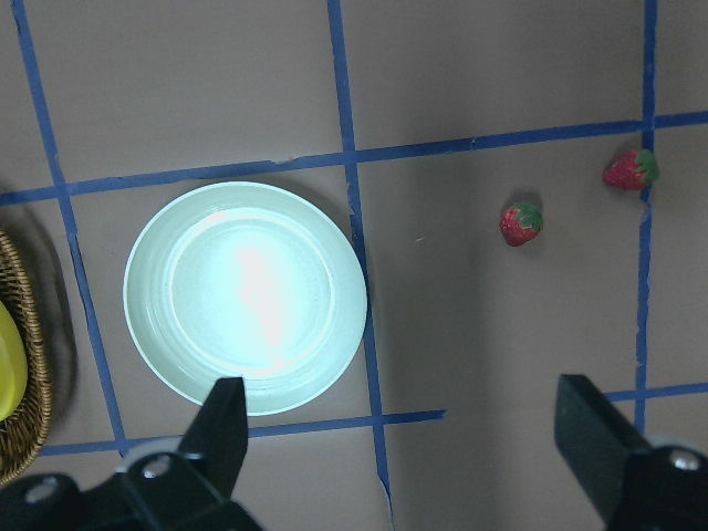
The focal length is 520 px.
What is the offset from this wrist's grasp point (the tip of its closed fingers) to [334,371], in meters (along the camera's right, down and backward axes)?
(-0.035, 0.052, -0.276)

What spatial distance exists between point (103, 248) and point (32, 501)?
0.39 m

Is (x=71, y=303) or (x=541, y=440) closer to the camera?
(x=71, y=303)

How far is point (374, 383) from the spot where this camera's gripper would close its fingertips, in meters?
0.31

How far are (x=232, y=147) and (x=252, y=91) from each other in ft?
0.15

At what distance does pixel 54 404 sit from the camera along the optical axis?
0.47m

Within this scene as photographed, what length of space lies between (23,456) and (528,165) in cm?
49.5

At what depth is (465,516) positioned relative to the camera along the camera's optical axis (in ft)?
1.63

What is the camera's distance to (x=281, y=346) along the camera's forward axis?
0.45 meters

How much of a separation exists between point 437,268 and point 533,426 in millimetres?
176

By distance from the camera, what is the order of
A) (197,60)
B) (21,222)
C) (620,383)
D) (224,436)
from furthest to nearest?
1. (620,383)
2. (21,222)
3. (197,60)
4. (224,436)

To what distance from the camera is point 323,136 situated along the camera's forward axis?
41.3cm

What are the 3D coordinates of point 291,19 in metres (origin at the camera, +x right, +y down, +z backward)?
(-0.054, -0.186, -0.392)

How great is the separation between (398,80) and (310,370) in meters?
0.25

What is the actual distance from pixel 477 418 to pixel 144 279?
0.32 meters

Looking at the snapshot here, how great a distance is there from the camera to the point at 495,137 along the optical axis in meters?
0.41

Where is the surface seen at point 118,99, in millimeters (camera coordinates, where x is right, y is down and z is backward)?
(-192, -130, -406)

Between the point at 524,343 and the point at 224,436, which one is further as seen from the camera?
the point at 524,343

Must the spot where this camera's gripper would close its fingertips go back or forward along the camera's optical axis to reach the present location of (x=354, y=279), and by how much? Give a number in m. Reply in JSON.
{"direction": "forward", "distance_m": 0.262}

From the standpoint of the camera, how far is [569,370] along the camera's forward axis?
18.12 inches

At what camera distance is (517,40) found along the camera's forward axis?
15.57 inches

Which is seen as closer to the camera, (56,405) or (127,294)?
(127,294)

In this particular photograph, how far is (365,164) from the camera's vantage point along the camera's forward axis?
41.8cm

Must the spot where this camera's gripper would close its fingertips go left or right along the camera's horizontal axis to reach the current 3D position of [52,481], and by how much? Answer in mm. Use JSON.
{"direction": "left", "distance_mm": 69}

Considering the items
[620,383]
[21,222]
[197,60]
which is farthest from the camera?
[620,383]

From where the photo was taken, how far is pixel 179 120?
410mm

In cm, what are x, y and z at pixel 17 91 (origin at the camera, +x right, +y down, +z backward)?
(-27.2, -13.6, -40.5)
